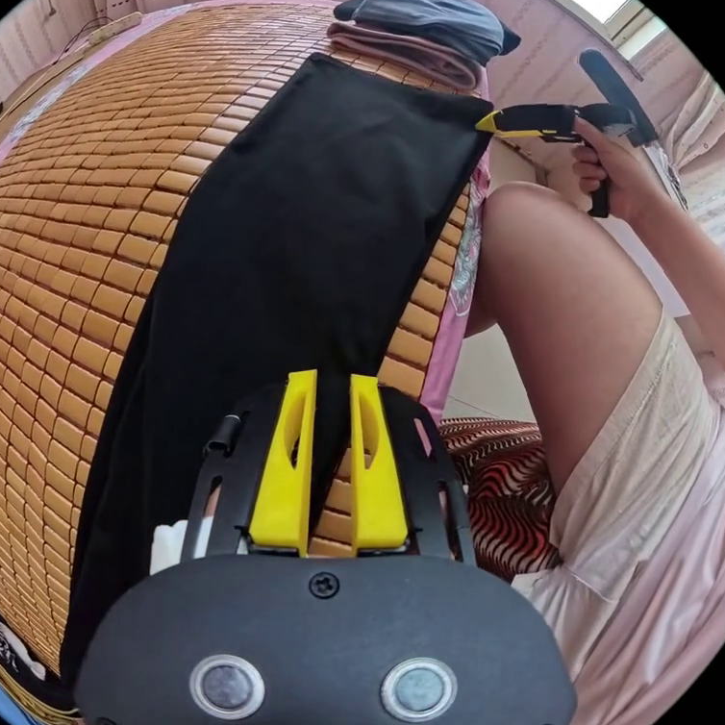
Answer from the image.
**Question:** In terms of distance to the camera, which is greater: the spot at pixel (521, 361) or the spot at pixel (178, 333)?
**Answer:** The spot at pixel (521, 361).

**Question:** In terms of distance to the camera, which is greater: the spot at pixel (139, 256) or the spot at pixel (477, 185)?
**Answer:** The spot at pixel (477, 185).

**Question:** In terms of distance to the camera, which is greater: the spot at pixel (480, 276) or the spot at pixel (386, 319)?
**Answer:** The spot at pixel (480, 276).

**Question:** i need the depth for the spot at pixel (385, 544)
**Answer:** Close to 60 mm.

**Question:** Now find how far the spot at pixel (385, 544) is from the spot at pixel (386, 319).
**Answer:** ~167 mm

